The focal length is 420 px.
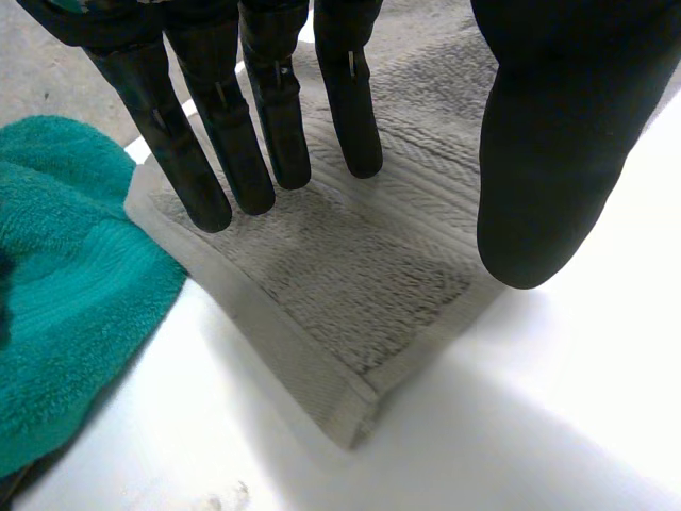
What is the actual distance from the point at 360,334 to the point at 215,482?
0.07 metres

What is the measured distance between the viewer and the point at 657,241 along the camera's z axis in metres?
0.14

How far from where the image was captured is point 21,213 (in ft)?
0.69

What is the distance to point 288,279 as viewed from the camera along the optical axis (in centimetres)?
17.4

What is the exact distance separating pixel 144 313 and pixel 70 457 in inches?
2.46

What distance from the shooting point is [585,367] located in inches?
4.60

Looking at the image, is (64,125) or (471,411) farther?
(64,125)

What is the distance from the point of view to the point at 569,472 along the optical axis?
0.10 m

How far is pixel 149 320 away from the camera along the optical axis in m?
0.19

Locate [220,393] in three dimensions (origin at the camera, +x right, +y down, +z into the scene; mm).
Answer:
(-44, 49, 152)

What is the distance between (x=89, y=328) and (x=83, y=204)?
0.263ft

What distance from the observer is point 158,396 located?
0.17m

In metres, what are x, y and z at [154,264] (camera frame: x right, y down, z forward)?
(-0.096, 0.003, 0.213)

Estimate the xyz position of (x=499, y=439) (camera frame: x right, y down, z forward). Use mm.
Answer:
(41, 47, 108)

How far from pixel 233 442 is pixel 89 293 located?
0.12 meters

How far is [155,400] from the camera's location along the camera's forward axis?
0.16m

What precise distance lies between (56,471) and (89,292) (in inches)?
3.15

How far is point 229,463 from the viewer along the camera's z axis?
0.13m

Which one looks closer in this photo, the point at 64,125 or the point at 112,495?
the point at 112,495

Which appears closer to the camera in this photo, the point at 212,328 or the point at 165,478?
the point at 165,478

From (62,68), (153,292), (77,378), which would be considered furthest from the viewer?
(62,68)

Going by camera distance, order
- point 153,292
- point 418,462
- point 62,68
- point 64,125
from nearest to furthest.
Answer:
point 418,462 → point 153,292 → point 64,125 → point 62,68

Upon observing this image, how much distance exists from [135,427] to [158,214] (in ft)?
0.37
